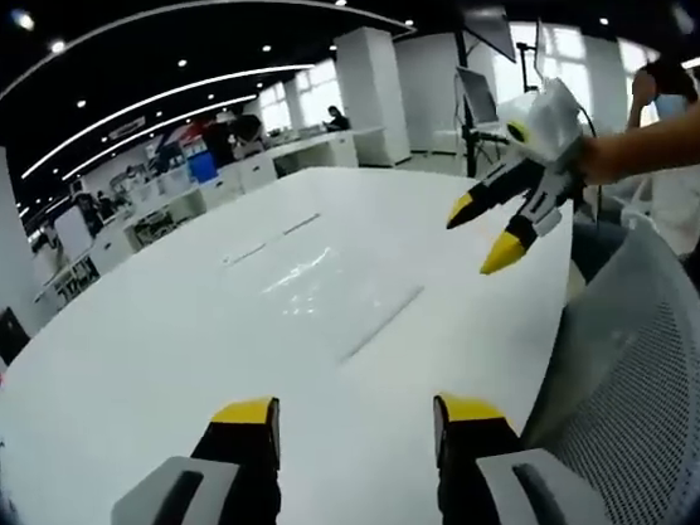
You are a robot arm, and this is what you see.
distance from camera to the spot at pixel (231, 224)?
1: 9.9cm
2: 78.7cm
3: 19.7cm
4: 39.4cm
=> 2
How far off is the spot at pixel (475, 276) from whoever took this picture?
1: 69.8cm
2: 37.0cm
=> 2
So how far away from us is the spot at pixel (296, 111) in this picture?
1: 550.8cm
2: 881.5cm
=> 1
